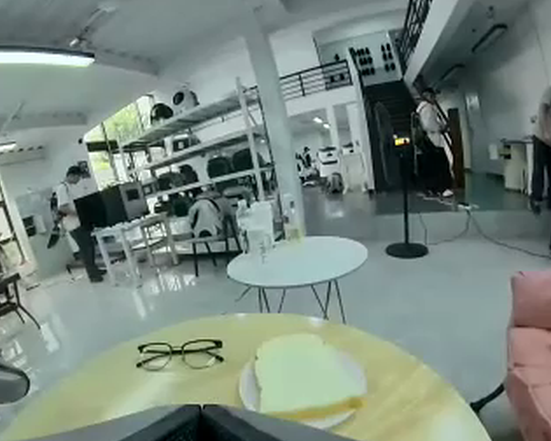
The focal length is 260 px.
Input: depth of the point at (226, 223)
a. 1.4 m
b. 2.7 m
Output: b
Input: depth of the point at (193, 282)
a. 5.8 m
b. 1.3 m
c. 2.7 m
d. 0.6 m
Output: c
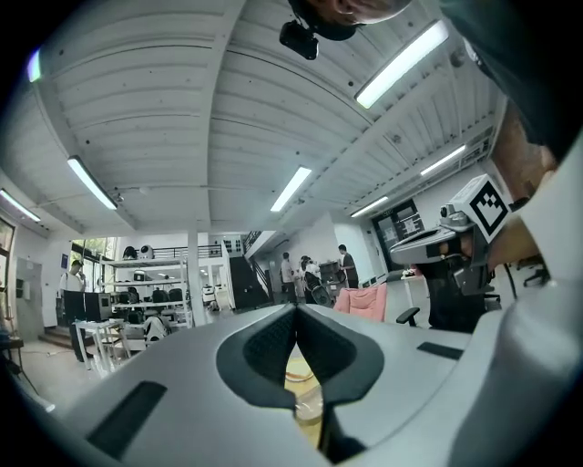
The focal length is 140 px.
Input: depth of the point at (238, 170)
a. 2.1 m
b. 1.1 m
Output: a
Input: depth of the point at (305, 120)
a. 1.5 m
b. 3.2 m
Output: a
